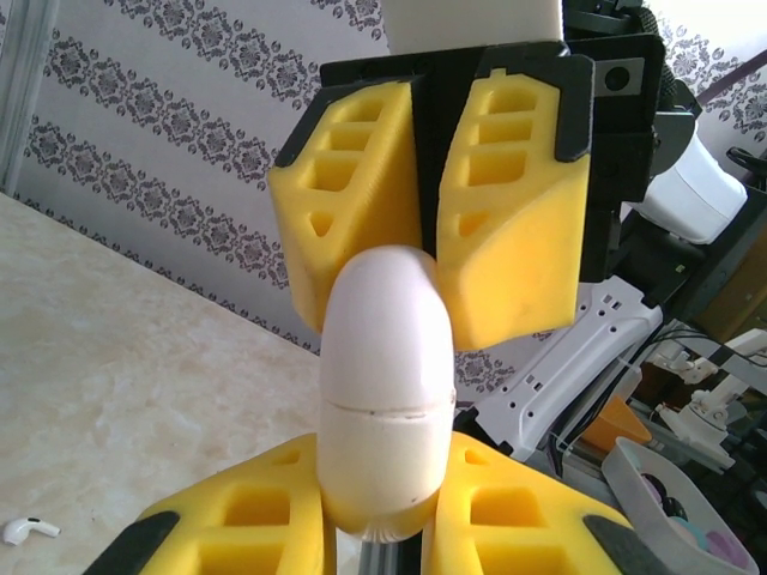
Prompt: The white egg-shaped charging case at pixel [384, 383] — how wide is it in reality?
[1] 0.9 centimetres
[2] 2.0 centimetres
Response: [2] 2.0 centimetres

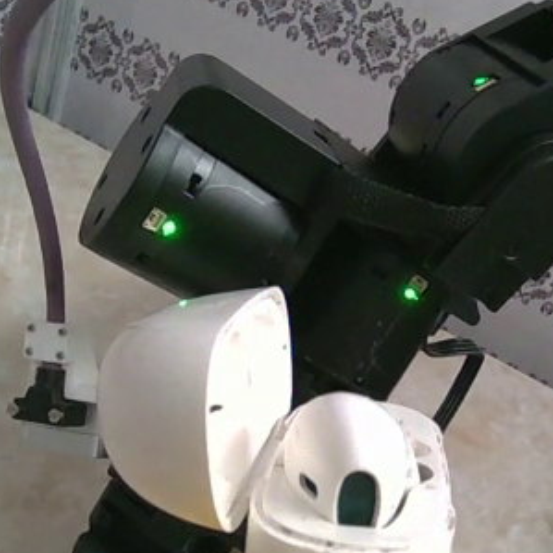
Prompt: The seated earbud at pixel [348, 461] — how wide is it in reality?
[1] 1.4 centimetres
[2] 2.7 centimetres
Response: [1] 1.4 centimetres

